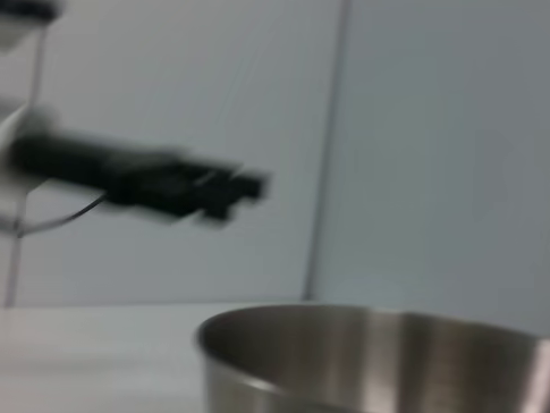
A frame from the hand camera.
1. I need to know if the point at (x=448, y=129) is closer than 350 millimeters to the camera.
nope
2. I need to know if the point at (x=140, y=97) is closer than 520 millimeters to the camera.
nope
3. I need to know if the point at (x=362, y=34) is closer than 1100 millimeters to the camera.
yep
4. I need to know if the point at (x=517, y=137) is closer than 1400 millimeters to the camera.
yep
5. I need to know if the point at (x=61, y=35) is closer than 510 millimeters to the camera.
nope
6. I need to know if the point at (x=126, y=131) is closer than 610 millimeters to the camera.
nope
